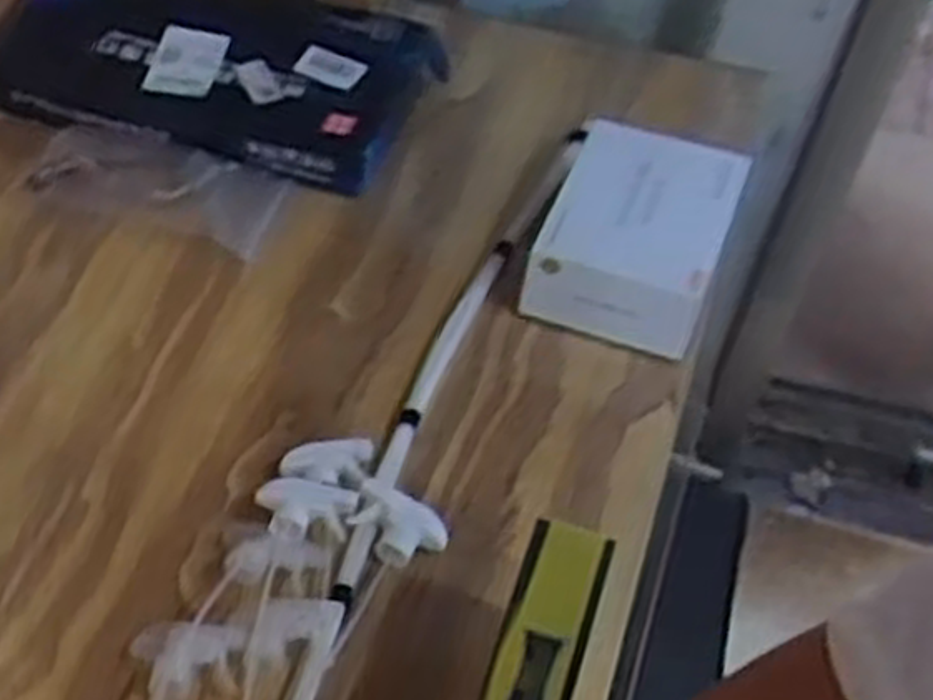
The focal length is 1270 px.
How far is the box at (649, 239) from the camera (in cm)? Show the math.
Endpoints: (669, 134), (597, 340)
True span ≈ 22.2 cm
Apparent span = sqrt((669 - 597)^2 + (340 - 134)^2) = 218 px
Distance from the camera = focal length * true span / apparent span = 1270 * 22.2 / 218 = 129.3 cm
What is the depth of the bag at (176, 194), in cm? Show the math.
Endpoints: (44, 147), (276, 222)
True span ≈ 26.4 cm
Apparent span = sqrt((276 - 44)^2 + (222 - 147)^2) = 244 px
Distance from the camera = focal length * true span / apparent span = 1270 * 26.4 / 244 = 137.4 cm
